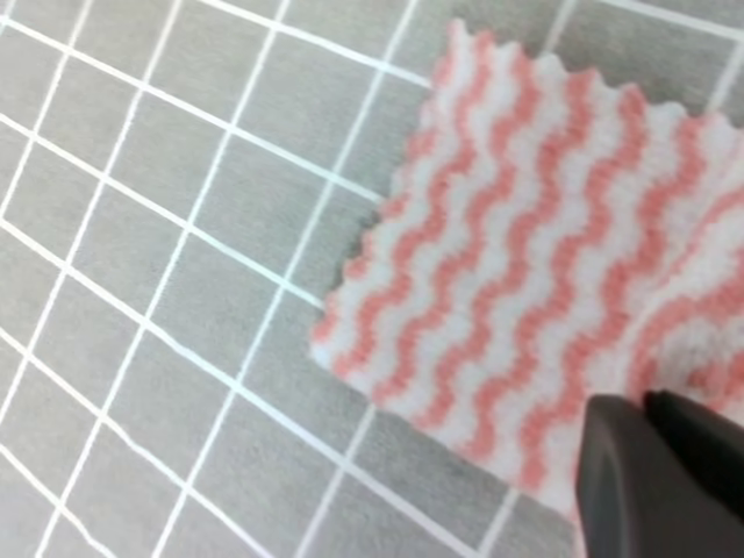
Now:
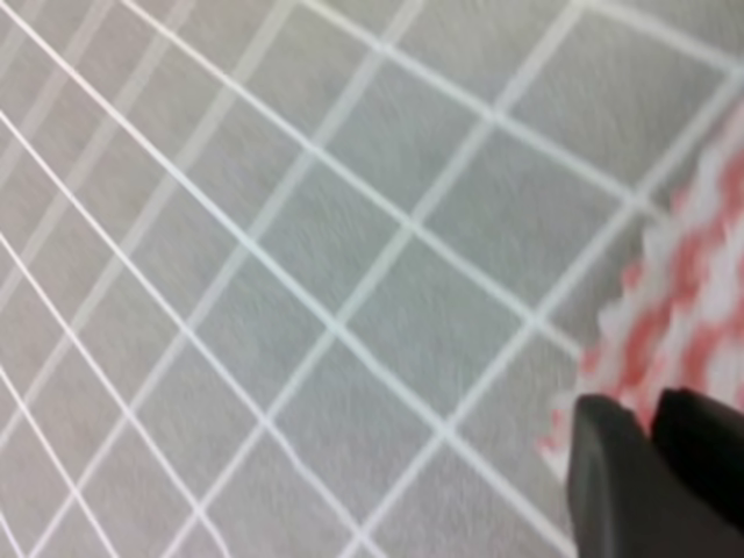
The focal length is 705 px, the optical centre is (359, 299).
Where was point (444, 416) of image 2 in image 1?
[234, 374]
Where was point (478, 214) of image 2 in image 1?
[236, 209]
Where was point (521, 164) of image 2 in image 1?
[260, 164]
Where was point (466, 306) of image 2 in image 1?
[238, 283]
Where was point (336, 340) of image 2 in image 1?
[147, 334]
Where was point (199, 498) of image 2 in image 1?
[58, 496]
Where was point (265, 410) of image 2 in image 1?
[101, 406]
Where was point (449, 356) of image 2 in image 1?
[231, 325]
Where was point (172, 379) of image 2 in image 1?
[23, 401]
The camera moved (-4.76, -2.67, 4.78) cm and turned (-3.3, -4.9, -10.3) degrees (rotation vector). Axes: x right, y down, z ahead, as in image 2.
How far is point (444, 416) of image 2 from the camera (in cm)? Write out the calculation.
In image 1: (234, 374)
Lens distortion: small
With the camera's turn undone = (234, 374) rotated by (3.3, 4.9, 10.3) degrees = (288, 315)
Parallax in x = 288 - 444 = -156 px
Pixels from centre = 288 - 359 = -71 px
Depth = (focal length * move right - pixels from centre * move ahead) / parallax = (705 * (-4.76) - (-71) * 4.78) / (-156) = (-3355.8 - (-339.38)) / (-156) = -3016.42 / (-156) = 19.3 cm
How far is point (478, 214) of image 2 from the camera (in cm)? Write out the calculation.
In image 1: (236, 209)
Lens distortion: small
With the camera's turn undone = (236, 209) rotated by (3.3, 4.9, 10.3) degrees = (318, 153)
Parallax in x = 318 - 478 = -160 px
Pixels from centre = 318 - 359 = -41 px
Depth = (focal length * move right - pixels from centre * move ahead) / parallax = (705 * (-4.76) - (-41) * 4.78) / (-160) = (-3355.8 - (-195.98)) / (-160) = -3159.82 / (-160) = 19.7 cm
